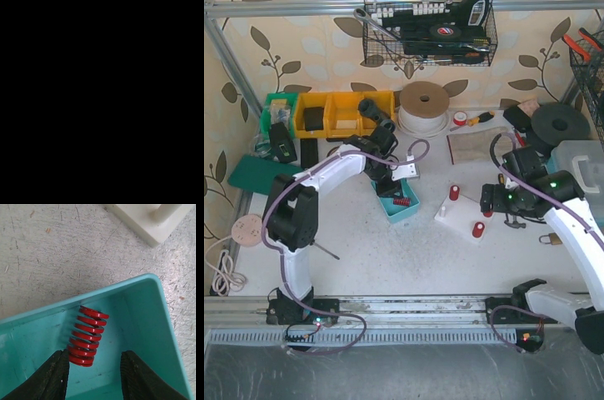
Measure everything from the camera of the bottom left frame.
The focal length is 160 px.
**fingertips—the large spring at (87, 336) distance? Reply in plain English.**
4.7 centimeters in a straight line.

**What offset, measured in the gripper's frame, separates the fingertips from the teal bin at (154, 322)? Reply in plain English.**
Looks like 4.4 centimeters to the right, 0.6 centimeters up and 3.2 centimeters forward.

